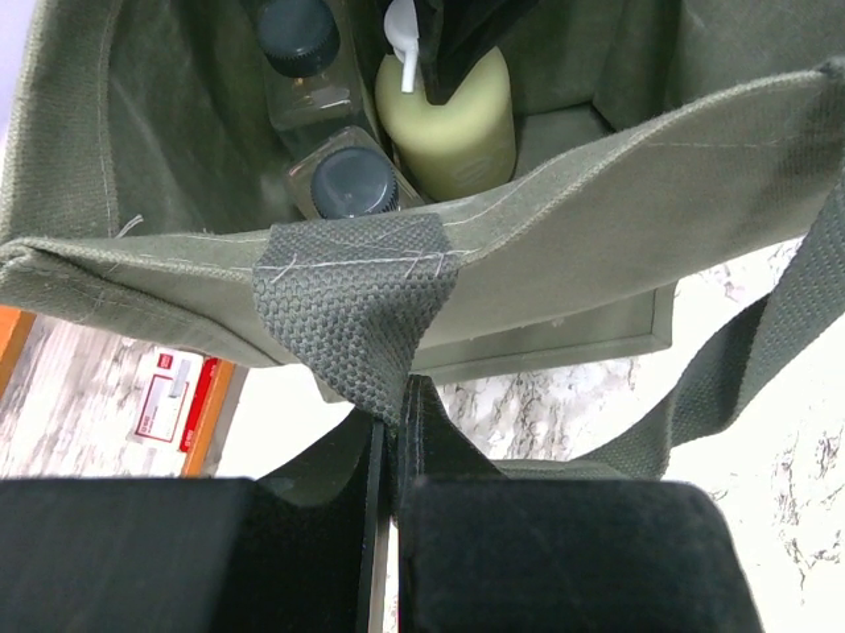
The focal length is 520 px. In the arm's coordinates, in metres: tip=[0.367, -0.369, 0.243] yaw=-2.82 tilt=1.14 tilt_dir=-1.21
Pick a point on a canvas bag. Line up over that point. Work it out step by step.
Canvas bag: pixel (703, 157)
Where the gripper would land: (402, 387)
Offset right in the image ~ 0.066 m
Offset up in the image ~ 0.037 m
Image right, in the arm's axes = (cos(yaw), sin(yaw)) = (cos(-2.82), sin(-2.82)) = (-0.949, -0.316)
Image up, in the arm's axes = (-sin(yaw), cos(yaw)) = (0.316, -0.949)
Move = offset right * image right + offset up * image up = 0.066 * (-0.949, -0.316) + 0.037 * (0.316, -0.949) = (-0.051, -0.056) m
Target = tip + move = (0.367, -0.369) + (-0.051, -0.056) = (0.316, -0.425) m
Distance to move = sqrt((-0.051)**2 + (-0.056)**2) = 0.076 m
Lined up before moving (within 0.02 m)? 0.076 >= 0.02, so no
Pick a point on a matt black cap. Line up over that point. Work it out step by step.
Matt black cap: pixel (297, 29)
Where the gripper would land: (402, 387)
Offset right in the image ~ -0.052 m
Offset up in the image ~ 0.165 m
Image right, in the arm's axes = (cos(yaw), sin(yaw)) = (cos(-2.82), sin(-2.82)) = (-0.949, -0.316)
Image up, in the arm's axes = (-sin(yaw), cos(yaw)) = (0.316, -0.949)
Move = offset right * image right + offset up * image up = -0.052 * (-0.949, -0.316) + 0.165 * (0.316, -0.949) = (0.101, -0.140) m
Target = tip + move = (0.367, -0.369) + (0.101, -0.140) = (0.468, -0.509) m
Distance to move = sqrt(0.101**2 + (-0.140)**2) = 0.173 m
Lined up before moving (within 0.02 m)? 0.173 >= 0.02, so no
